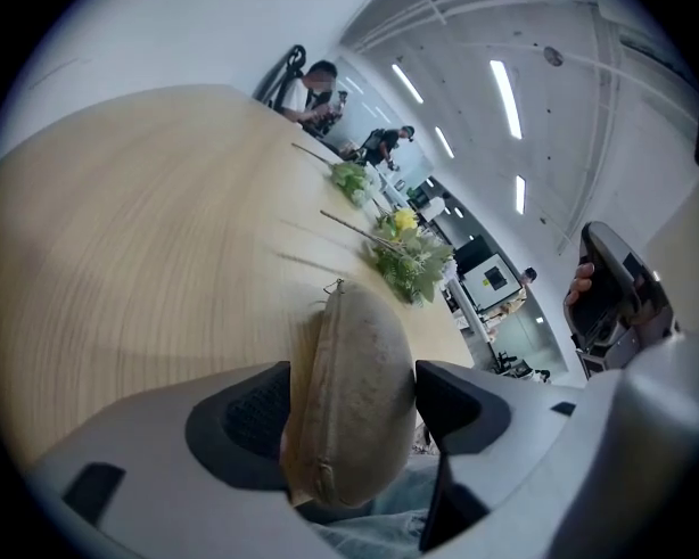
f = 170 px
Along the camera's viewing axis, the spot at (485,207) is 377.3 centimeters out.
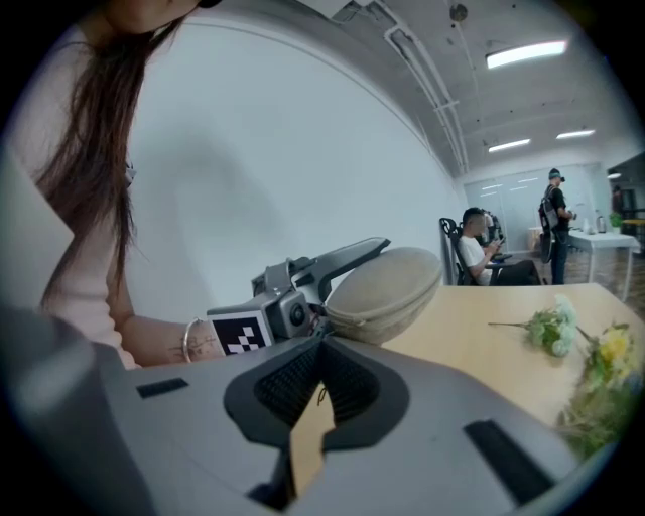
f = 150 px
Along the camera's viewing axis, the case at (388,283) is 11.3 centimeters out.
